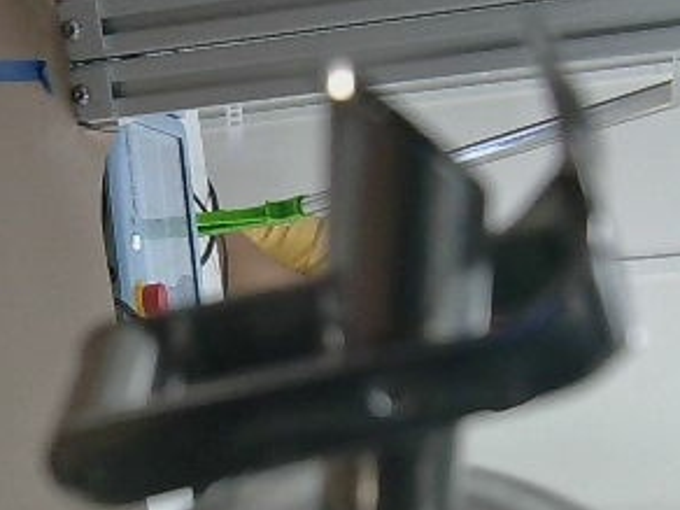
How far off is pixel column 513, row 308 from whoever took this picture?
Around 5.2 in.
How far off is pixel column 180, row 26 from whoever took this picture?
Around 21.7 in.
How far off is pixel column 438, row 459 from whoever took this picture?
Around 5.1 in.
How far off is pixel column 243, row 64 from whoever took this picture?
Around 21.7 in.
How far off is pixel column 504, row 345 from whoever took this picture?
Around 4.8 in.
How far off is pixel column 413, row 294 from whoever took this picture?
Around 4.7 in.
